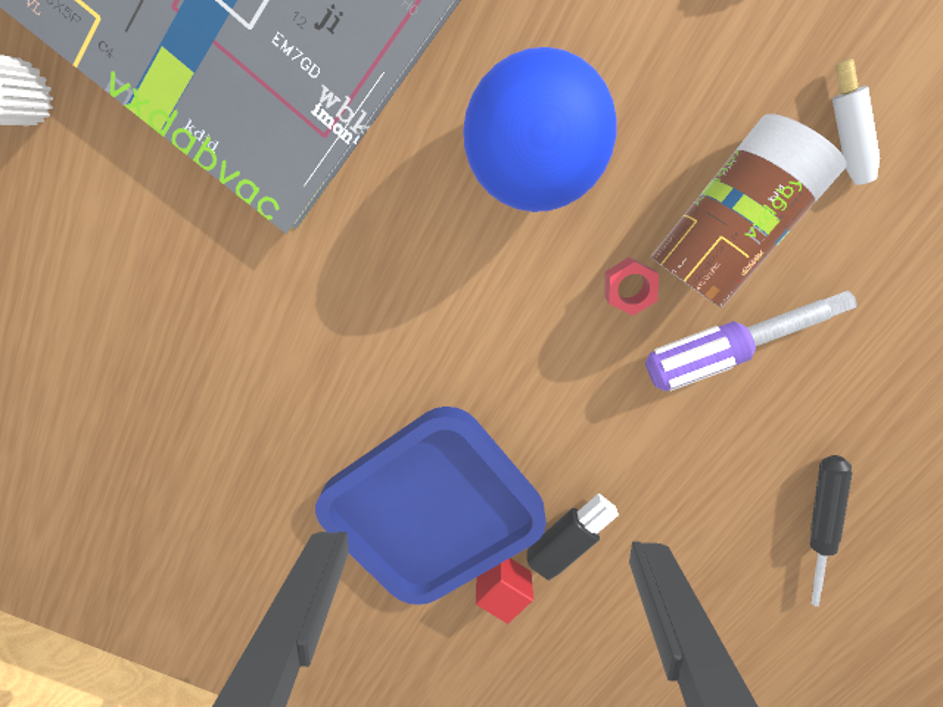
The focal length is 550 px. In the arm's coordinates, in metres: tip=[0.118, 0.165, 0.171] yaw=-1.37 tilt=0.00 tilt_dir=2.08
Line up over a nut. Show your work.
Nut: pixel (644, 292)
Where the gripper would land: (490, 355)
Error right in the image ~ 0.063 m
Error up in the image ~ 0.032 m
Image right, in the arm's axes = (cos(yaw), sin(yaw)) = (cos(-1.37), sin(-1.37)) = (0.199, -0.980)
Image up, in the arm's axes = (-sin(yaw), cos(yaw)) = (0.980, 0.199)
Move = error right * image right + error up * image up = 0.063 * (0.199, -0.980) + 0.032 * (0.980, 0.199) = (0.044, -0.055) m
New position = tip + move = (0.118, 0.165) + (0.044, -0.055) = (0.162, 0.110) m
Distance to move = sqrt(0.044**2 + (-0.055)**2) = 0.070 m
Lined up already (within 0.02 m)? 0.070 >= 0.02, so no
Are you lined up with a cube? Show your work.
Cube: pixel (504, 589)
Where the gripper would land: (490, 355)
Error right in the image ~ 0.010 m
Error up in the image ~ -0.113 m
Image right, in the arm's axes = (cos(yaw), sin(yaw)) = (cos(-1.37), sin(-1.37)) = (0.199, -0.980)
Image up, in the arm's axes = (-sin(yaw), cos(yaw)) = (0.980, 0.199)
Move = error right * image right + error up * image up = 0.010 * (0.199, -0.980) + (-0.113) * (0.980, 0.199) = (-0.109, -0.032) m
New position = tip + move = (0.118, 0.165) + (-0.109, -0.032) = (0.009, 0.133) m
Distance to move = sqrt((-0.109)**2 + (-0.032)**2) = 0.114 m
Lined up (within 0.02 m)? 0.114 >= 0.02, so no
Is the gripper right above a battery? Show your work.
Battery: pixel (750, 206)
Where the gripper would land: (490, 355)
Error right in the image ~ 0.087 m
Error up in the image ~ 0.069 m
Image right, in the arm's axes = (cos(yaw), sin(yaw)) = (cos(-1.37), sin(-1.37)) = (0.199, -0.980)
Image up, in the arm's axes = (-sin(yaw), cos(yaw)) = (0.980, 0.199)
Move = error right * image right + error up * image up = 0.087 * (0.199, -0.980) + 0.069 * (0.980, 0.199) = (0.085, -0.072) m
New position = tip + move = (0.118, 0.165) + (0.085, -0.072) = (0.203, 0.093) m
Distance to move = sqrt(0.085**2 + (-0.072)**2) = 0.111 m
Lined up (within 0.02 m)? 0.111 >= 0.02, so no
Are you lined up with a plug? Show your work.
Plug: pixel (570, 536)
Where the gripper would land: (490, 355)
Error right in the image ~ 0.040 m
Error up in the image ~ -0.085 m
Image right, in the arm's axes = (cos(yaw), sin(yaw)) = (cos(-1.37), sin(-1.37)) = (0.199, -0.980)
Image up, in the arm's axes = (-sin(yaw), cos(yaw)) = (0.980, 0.199)
Move = error right * image right + error up * image up = 0.040 * (0.199, -0.980) + (-0.085) * (0.980, 0.199) = (-0.075, -0.056) m
New position = tip + move = (0.118, 0.165) + (-0.075, -0.056) = (0.043, 0.109) m
Distance to move = sqrt((-0.075)**2 + (-0.056)**2) = 0.094 m
Lined up (within 0.02 m)? 0.094 >= 0.02, so no
